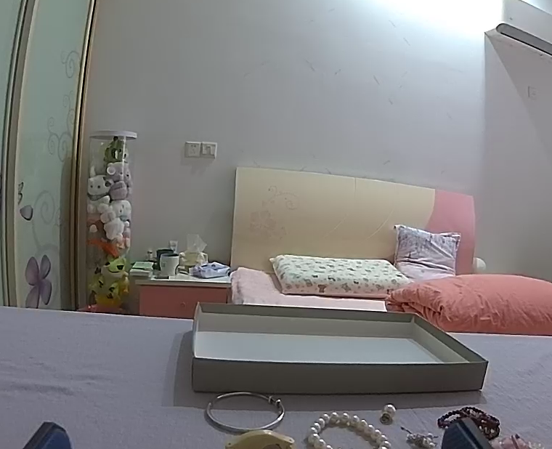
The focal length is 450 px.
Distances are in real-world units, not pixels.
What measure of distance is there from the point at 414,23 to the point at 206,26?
128.1cm

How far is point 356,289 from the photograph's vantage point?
206.9 centimetres

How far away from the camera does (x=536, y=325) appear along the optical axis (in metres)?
1.368

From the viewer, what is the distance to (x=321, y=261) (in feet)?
7.825

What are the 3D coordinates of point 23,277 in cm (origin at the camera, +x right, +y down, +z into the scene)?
(-103.2, 18.1, 161.3)

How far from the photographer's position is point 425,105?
8.580ft

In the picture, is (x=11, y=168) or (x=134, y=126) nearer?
(x=11, y=168)

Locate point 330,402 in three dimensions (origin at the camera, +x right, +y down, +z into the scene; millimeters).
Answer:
(54, 169, 403)

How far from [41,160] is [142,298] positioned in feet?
2.722

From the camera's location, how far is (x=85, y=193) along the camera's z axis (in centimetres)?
228.6

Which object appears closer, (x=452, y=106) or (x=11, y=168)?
(x=11, y=168)

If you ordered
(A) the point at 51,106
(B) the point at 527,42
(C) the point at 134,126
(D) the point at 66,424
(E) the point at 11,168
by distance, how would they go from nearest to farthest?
(D) the point at 66,424
(E) the point at 11,168
(A) the point at 51,106
(C) the point at 134,126
(B) the point at 527,42

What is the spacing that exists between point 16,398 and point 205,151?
7.165 feet

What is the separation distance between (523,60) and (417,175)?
129.6 centimetres

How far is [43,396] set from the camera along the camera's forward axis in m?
0.348

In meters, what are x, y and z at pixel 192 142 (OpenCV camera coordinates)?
(-0.453, -0.465, 2.425)

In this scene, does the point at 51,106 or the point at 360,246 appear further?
the point at 360,246

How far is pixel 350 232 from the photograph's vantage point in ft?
8.251

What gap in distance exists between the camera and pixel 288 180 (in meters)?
2.466

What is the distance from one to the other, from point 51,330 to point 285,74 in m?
2.226

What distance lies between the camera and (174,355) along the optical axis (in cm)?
48.5

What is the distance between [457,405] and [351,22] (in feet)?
8.389

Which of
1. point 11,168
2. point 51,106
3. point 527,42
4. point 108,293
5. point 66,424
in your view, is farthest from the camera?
point 527,42
